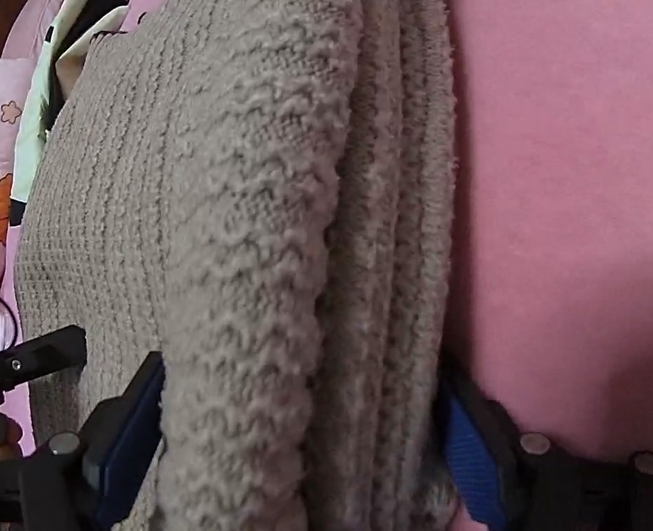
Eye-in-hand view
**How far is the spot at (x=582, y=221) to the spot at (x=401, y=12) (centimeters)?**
My estimate is 6.4 cm.

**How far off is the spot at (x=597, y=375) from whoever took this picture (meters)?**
It's 0.070 m away.

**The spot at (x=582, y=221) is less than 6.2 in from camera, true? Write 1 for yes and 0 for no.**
1

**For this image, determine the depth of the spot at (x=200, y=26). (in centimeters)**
It's 11.8 cm away.

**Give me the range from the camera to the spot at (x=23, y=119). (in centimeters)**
50.6 cm.

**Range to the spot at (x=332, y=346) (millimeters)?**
72 mm, roughly.

